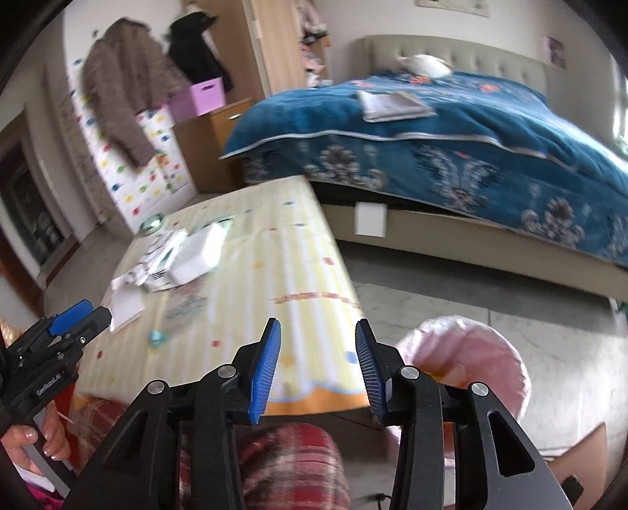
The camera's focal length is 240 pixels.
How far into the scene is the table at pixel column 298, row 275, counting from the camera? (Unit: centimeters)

30.9

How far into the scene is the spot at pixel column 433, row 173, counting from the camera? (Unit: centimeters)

47.3

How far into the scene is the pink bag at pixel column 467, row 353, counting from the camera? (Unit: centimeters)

39.5

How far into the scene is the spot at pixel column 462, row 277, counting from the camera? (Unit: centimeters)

75.6

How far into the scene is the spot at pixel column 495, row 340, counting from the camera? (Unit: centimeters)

33.5

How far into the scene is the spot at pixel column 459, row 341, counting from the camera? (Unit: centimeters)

38.9

